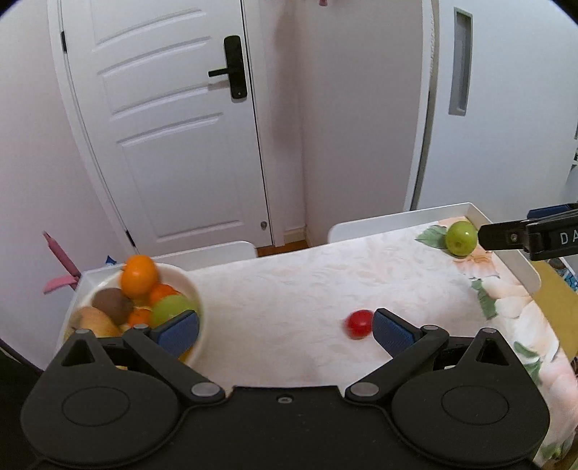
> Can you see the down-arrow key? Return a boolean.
False
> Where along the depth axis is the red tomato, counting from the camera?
27.0 cm.
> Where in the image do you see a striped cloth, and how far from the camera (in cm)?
Not visible.
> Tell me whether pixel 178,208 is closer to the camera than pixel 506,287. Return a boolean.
False
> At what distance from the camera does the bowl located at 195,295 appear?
30.7 cm.
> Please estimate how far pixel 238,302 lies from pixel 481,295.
32.9 cm.
